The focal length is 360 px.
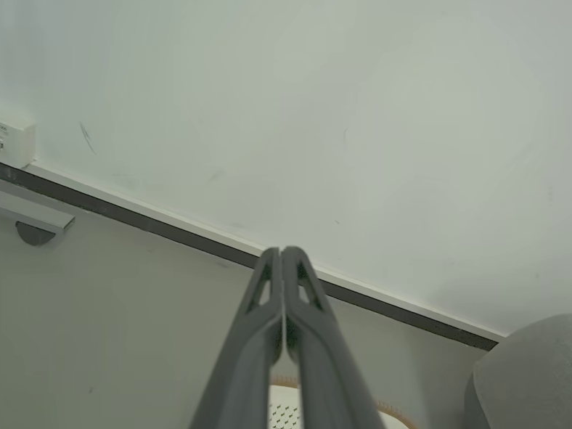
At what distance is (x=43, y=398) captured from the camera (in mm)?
454

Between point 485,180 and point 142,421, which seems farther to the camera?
point 485,180

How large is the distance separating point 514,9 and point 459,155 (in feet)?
0.797

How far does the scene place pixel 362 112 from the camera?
2.128 ft

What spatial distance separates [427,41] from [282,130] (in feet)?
0.916

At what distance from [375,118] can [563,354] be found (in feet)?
1.593

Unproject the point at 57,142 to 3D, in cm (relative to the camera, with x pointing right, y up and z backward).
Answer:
(-46.3, 14.7, -70.5)

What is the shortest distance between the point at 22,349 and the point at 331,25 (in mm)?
690

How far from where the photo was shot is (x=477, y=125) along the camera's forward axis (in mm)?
651

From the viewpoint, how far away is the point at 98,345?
0.545 meters

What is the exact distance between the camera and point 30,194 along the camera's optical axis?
727 millimetres

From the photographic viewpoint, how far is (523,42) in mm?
580

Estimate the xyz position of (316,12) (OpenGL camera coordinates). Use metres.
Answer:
(0.048, 0.321, -0.575)

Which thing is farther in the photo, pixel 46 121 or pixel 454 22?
pixel 46 121

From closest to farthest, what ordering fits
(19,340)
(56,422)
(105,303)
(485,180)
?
(56,422) < (19,340) < (105,303) < (485,180)

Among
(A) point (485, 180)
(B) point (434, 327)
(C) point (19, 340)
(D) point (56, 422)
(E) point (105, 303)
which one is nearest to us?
(D) point (56, 422)

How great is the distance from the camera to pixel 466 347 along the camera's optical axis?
36.08 inches

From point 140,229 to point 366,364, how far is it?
578mm

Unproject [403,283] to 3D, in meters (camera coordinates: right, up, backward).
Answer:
(0.279, -0.164, -0.843)

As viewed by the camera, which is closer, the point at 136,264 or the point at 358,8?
the point at 358,8

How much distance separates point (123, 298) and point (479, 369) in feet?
2.248

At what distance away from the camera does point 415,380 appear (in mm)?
759

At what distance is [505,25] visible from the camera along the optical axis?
0.570 metres
